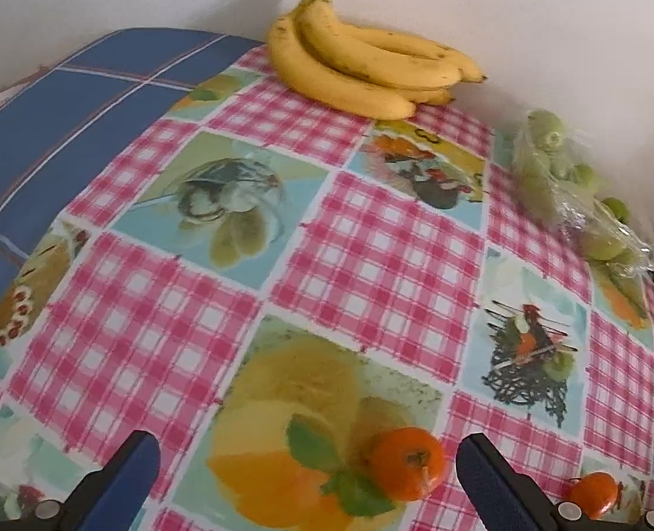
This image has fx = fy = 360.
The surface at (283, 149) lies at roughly twenty-seven centimetres from the camera.
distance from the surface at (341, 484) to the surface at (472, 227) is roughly twenty-one centimetres
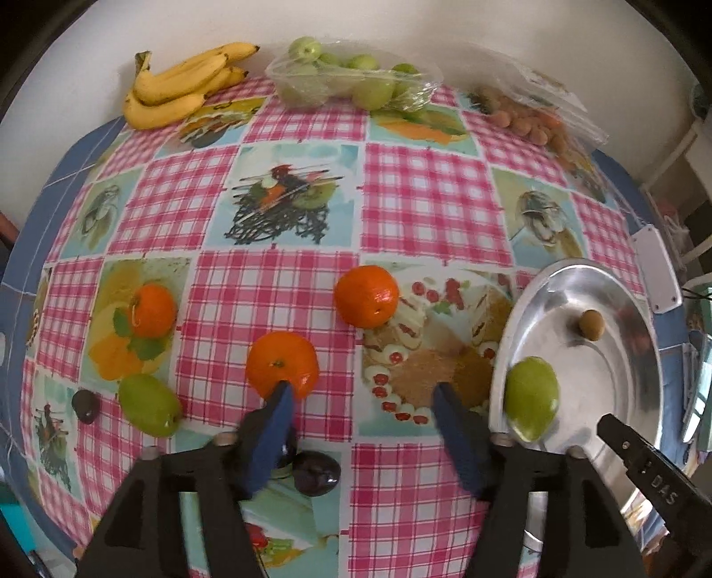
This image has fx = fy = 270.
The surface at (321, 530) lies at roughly thirteen centimetres from the camera.
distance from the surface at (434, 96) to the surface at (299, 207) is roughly twenty-seven centimetres
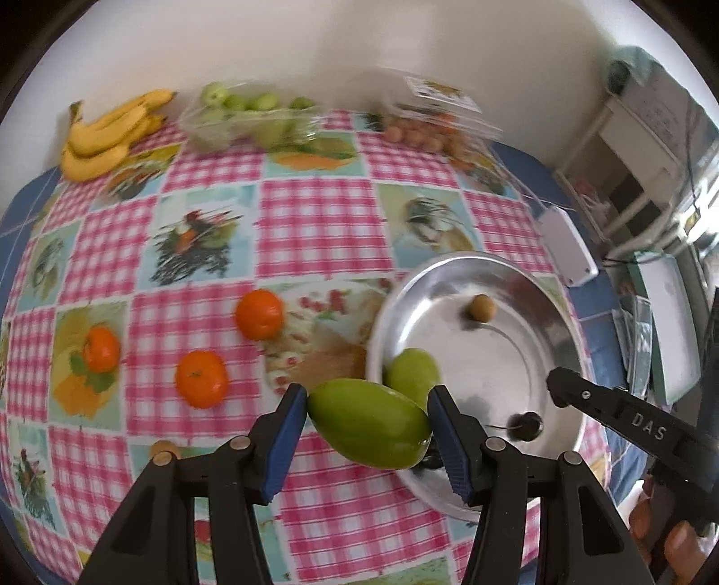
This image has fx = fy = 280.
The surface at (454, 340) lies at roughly twenty-three centimetres from the camera.
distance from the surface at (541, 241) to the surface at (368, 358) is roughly thirty-two centimetres
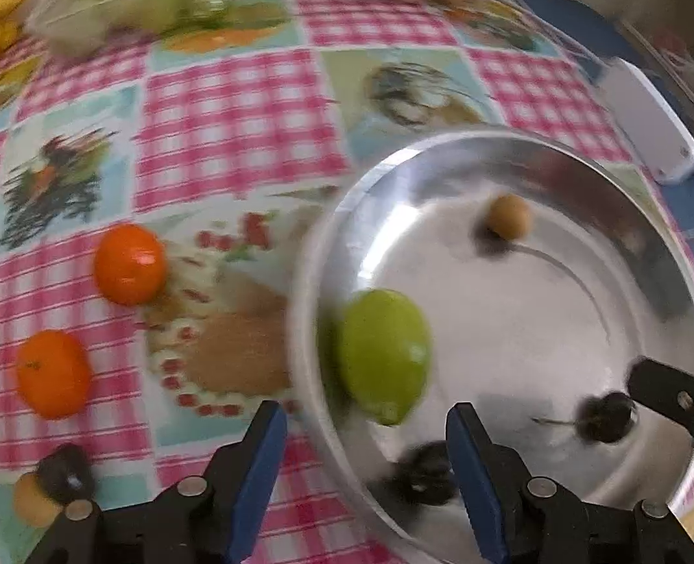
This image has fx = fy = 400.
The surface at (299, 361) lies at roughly fourteen centimetres from the camera.
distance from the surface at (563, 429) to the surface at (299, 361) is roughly thirteen centimetres
